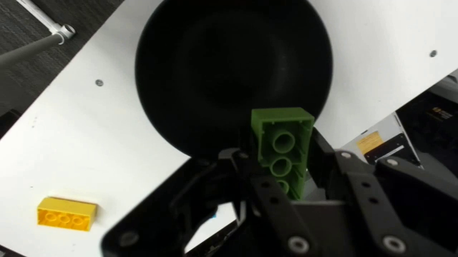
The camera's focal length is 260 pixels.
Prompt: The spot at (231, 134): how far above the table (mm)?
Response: 32

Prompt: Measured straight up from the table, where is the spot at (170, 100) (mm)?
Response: 34

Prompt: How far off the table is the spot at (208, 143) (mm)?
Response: 47

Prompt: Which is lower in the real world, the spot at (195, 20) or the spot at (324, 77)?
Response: spot at (195, 20)

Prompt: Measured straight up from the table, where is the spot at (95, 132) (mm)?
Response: 0

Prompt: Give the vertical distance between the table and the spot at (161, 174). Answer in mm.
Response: 0

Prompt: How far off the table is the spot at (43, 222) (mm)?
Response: 23

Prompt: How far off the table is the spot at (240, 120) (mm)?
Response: 18

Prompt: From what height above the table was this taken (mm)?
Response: 283

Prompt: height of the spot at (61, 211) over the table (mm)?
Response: 23

